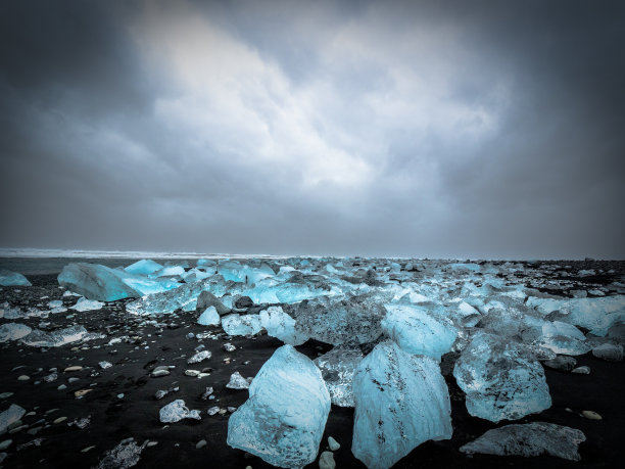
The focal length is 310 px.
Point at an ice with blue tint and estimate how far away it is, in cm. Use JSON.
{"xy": [500, 378], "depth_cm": 122.5}
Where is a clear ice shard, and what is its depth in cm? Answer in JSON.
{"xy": [529, 440], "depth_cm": 99.6}
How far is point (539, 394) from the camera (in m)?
1.178
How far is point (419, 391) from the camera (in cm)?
108.4
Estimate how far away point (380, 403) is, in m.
1.046
